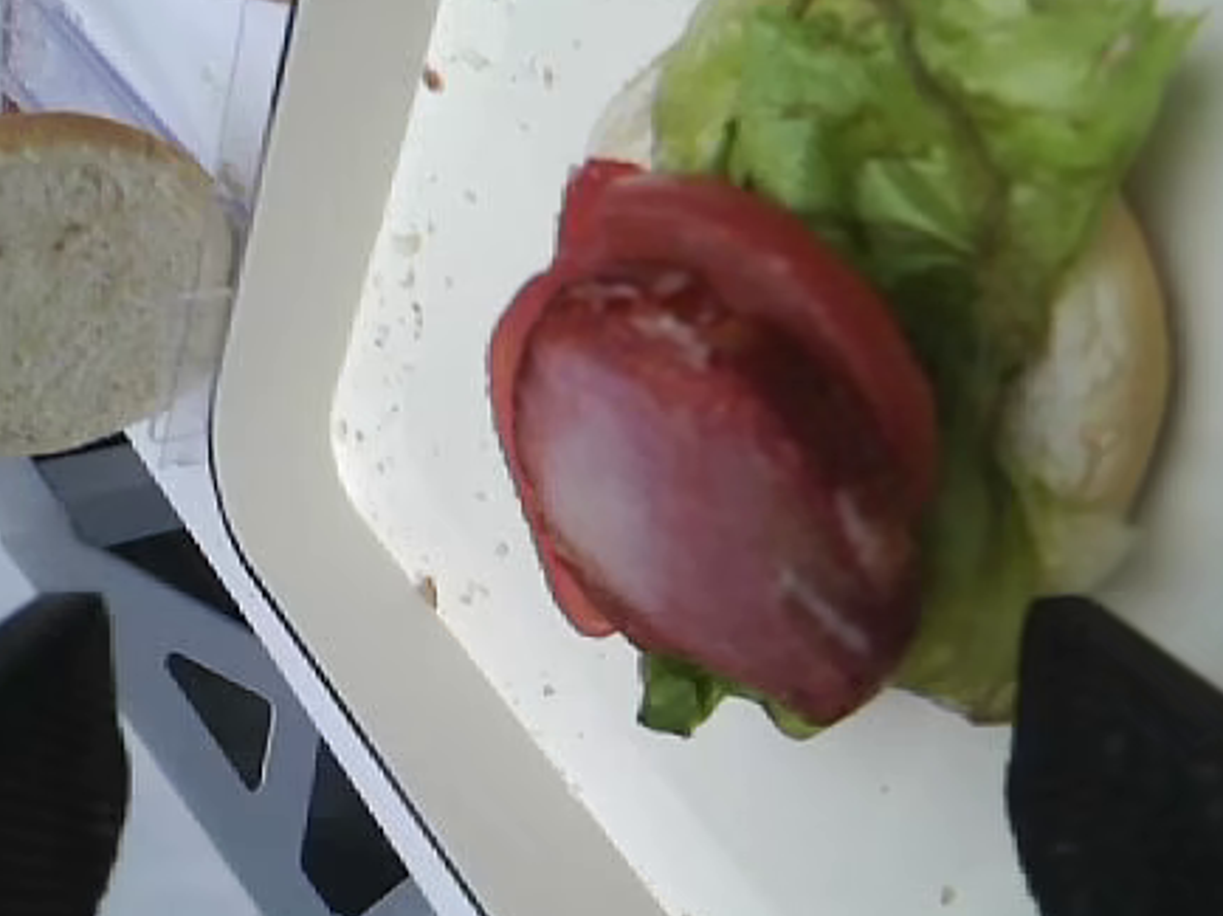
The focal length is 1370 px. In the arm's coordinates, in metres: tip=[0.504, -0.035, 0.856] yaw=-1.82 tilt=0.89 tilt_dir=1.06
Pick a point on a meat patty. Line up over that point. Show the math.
Meat patty: pixel (717, 494)
Where the gripper would land: (770, 628)
Gap right in the picture ≈ -0.006 m
Gap up in the picture ≈ 0.013 m
Picture right, in the arm's axes = (cos(yaw), sin(yaw)) = (cos(-1.82), sin(-1.82)) = (-0.247, -0.969)
Picture up, in the arm's axes = (-sin(yaw), cos(yaw)) = (0.969, -0.247)
Move = gap right · picture right + gap up · picture up = -0.006 · (-0.247, -0.969) + 0.013 · (0.969, -0.247) = (0.014, 0.003) m
New position = tip + move = (0.504, -0.035) + (0.014, 0.003) = (0.518, -0.032) m
Length of the move = √(0.014² + 0.003²) = 0.014 m
Lined up already (within 0.02 m)? 0.014 < 0.02, so yes
